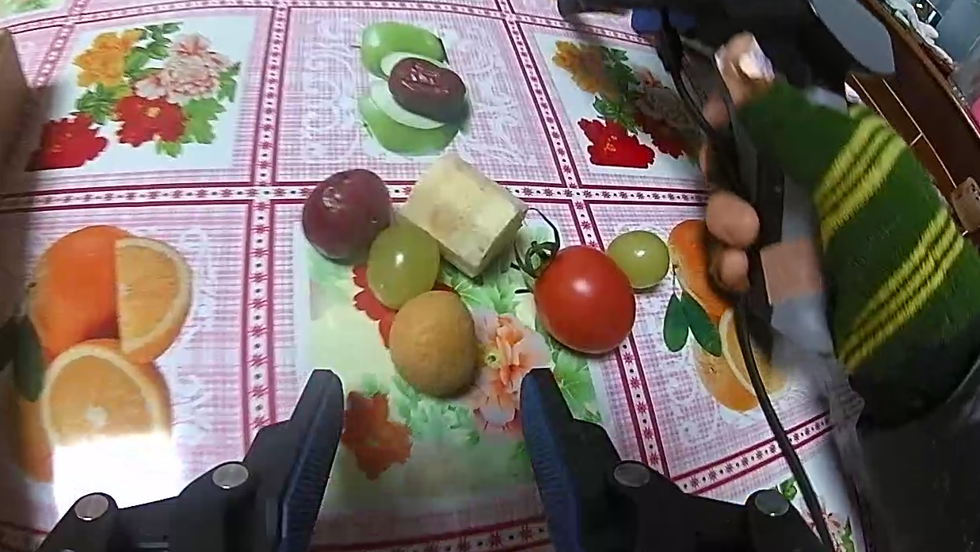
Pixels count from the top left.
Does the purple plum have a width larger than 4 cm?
No.

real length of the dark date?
Roughly 3.5 cm.

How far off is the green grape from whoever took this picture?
The green grape sits about 14.3 cm away.

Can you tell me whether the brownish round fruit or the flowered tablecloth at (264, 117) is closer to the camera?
The brownish round fruit is closest.

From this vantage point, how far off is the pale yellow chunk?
14.5 cm or so.

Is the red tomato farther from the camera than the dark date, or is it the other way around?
I think the dark date.

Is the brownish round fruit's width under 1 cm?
No.

